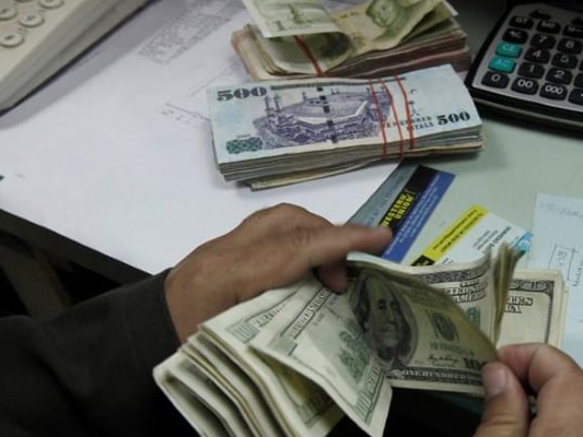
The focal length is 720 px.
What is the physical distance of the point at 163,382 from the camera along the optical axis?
424mm

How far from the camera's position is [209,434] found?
1.41ft

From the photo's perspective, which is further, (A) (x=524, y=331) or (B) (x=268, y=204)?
(B) (x=268, y=204)

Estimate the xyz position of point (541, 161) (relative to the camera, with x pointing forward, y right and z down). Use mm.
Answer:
(597, 206, -47)

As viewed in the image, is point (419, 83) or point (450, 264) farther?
point (419, 83)

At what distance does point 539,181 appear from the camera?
58 cm

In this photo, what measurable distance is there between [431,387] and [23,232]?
386 mm

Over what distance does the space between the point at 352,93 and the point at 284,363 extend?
0.30 meters

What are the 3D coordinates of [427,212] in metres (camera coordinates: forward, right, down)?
(0.57, 0.11, 0.00)

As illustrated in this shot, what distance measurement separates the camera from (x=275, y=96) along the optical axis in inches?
25.2

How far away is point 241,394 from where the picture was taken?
0.41m

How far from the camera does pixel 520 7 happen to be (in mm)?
684

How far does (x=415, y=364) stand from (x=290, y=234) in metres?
0.12

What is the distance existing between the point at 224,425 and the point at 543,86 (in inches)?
15.4

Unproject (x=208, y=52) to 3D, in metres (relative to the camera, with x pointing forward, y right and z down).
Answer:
(0.76, -0.09, -0.17)

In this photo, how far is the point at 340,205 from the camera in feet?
1.90

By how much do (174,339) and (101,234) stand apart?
0.14 m

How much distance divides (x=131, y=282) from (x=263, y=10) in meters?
0.29

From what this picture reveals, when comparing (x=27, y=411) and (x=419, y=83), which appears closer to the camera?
(x=27, y=411)

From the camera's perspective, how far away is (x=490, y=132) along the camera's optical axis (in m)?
0.63

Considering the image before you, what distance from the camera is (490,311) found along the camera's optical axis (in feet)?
1.41
